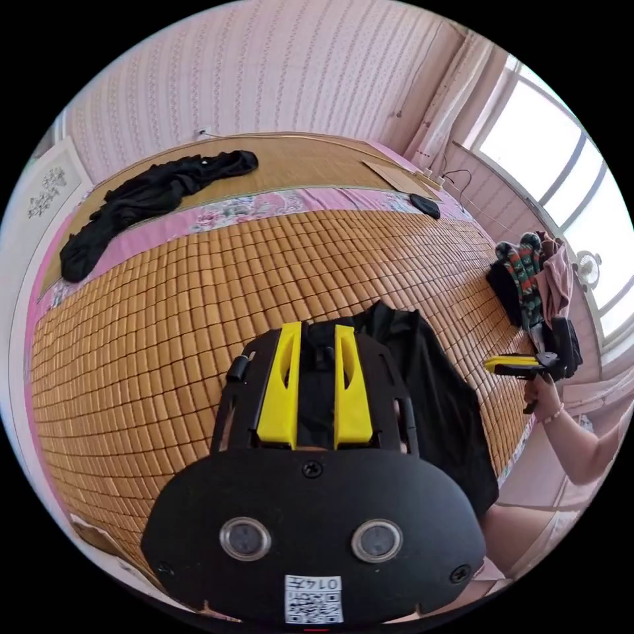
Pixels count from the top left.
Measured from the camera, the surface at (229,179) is 509 millimeters away.
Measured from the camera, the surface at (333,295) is 377 millimeters away.
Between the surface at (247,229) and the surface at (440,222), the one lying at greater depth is the surface at (440,222).
